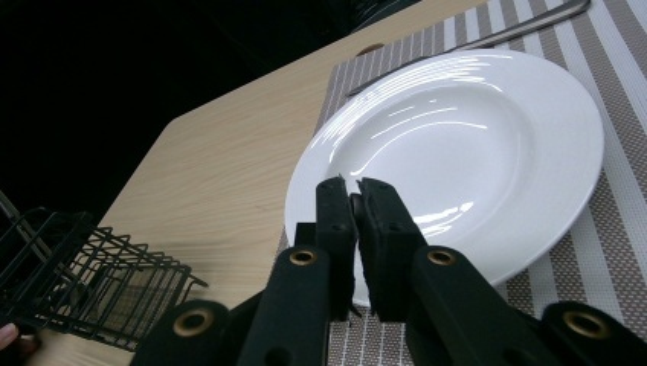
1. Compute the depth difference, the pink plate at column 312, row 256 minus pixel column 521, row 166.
I don't see a pink plate.
